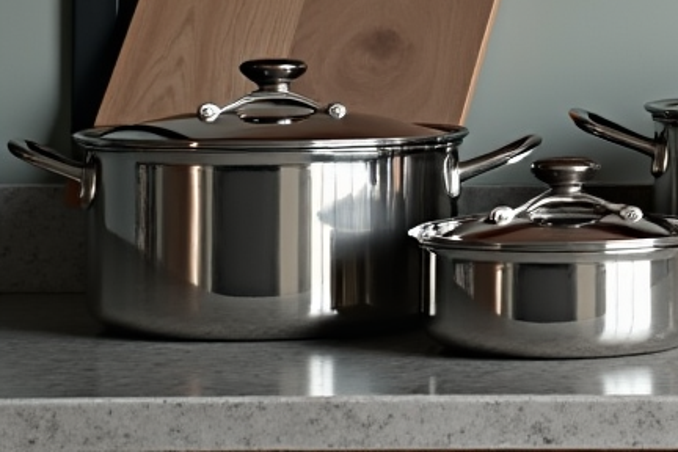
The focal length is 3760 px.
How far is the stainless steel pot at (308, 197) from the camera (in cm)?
249.4
